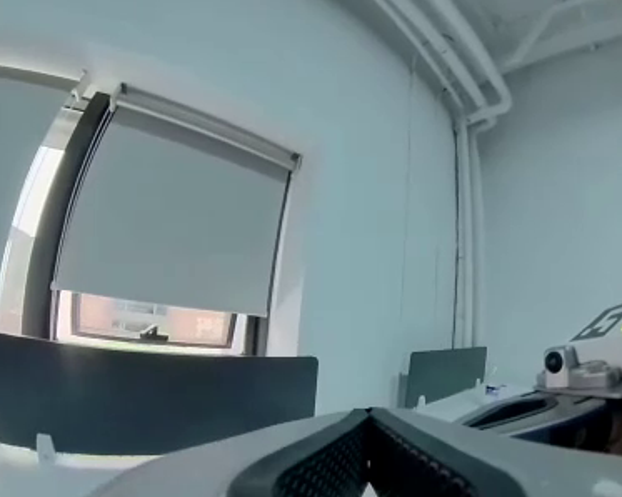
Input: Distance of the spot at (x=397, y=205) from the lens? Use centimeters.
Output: Roughly 117.3 cm.
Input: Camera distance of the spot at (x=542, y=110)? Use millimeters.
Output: 1328 mm from the camera.
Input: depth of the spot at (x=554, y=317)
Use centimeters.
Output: Depth: 98.7 cm.
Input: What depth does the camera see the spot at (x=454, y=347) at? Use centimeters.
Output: It's roughly 124.4 cm from the lens.
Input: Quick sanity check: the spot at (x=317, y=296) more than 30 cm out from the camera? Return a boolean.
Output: true
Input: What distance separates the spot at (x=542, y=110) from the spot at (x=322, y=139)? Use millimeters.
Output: Estimated: 1808 mm.
